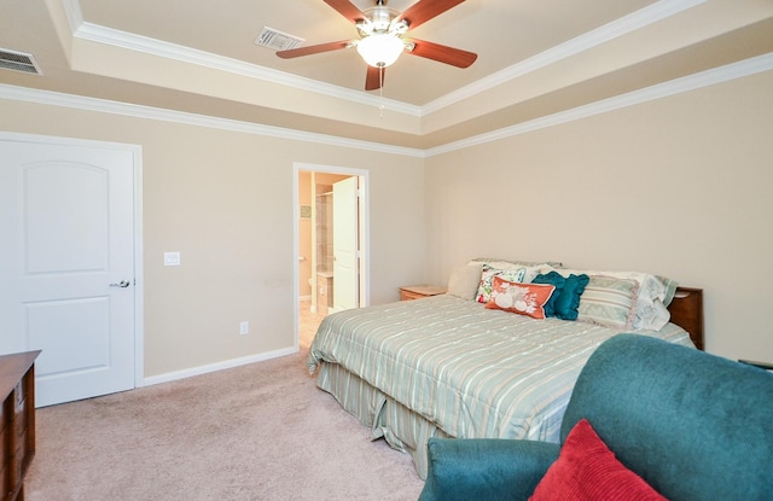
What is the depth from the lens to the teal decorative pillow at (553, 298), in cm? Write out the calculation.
Edges: (549, 272), (549, 317)
Physical size across the line of sight ≈ 36.2 cm
Apparent size = 317 − 272 = 45 px
Focal length ≈ 370 px
Distance from the camera = focal length × physical size ÷ apparent size = 370 × 36.2 ÷ 45 = 297.6 cm
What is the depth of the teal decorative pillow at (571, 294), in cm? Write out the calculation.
Edges: (577, 274), (563, 320)
Physical size across the line of sight ≈ 36.6 cm
Apparent size = √((577 − 563)² + (320 − 274)²) = 48 px
Distance from the camera = focal length × physical size ÷ apparent size = 370 × 36.6 ÷ 48 = 282.1 cm
